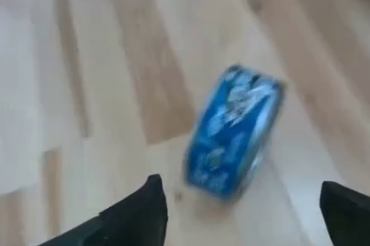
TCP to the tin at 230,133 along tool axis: 0.060 m.
